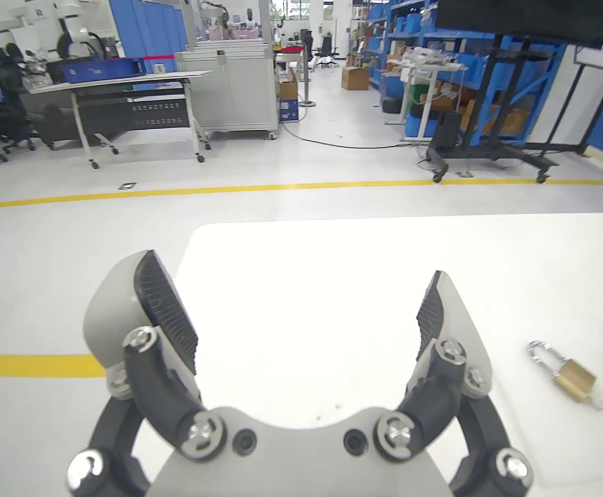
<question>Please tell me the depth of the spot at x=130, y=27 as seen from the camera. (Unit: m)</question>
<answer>3.64</answer>
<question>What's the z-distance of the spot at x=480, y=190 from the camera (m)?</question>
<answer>2.17</answer>
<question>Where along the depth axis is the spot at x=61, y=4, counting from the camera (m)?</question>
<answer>2.58</answer>
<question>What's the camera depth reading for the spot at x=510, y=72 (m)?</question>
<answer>2.33</answer>
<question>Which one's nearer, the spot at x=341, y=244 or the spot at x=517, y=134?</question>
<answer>spot at x=341, y=244</answer>
